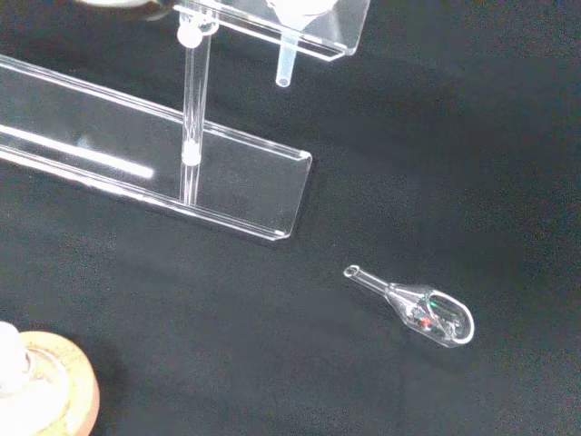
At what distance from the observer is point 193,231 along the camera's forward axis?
0.438m

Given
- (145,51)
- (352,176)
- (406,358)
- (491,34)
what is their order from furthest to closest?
1. (491,34)
2. (145,51)
3. (352,176)
4. (406,358)

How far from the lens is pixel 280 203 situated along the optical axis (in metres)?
0.467

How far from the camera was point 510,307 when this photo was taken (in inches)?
17.99

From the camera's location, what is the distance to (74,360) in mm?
340

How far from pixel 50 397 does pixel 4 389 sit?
2.9 cm

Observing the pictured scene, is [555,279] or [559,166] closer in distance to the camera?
[555,279]

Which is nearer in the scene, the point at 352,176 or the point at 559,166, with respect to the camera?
the point at 352,176

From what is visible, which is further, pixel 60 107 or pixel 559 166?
pixel 559 166

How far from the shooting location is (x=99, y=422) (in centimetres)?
34.9

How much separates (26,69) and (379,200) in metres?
0.333

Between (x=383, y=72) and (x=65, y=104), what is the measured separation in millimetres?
317

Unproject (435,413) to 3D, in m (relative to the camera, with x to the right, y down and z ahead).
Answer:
(0.100, 0.138, 0.395)

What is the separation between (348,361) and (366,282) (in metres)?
0.068

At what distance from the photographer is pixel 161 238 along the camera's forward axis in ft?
1.407

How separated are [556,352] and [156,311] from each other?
311 mm

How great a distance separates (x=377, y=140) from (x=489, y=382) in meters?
0.240

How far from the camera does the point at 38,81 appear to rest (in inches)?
19.22

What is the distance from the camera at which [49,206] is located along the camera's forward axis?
0.425 meters

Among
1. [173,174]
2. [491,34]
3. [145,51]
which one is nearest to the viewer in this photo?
[173,174]

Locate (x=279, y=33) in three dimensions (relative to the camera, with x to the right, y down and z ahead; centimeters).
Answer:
(-0.8, -10.3, 30.7)

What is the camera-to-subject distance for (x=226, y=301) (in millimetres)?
411

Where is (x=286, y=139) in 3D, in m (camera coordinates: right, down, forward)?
(-0.006, -0.074, 0.512)
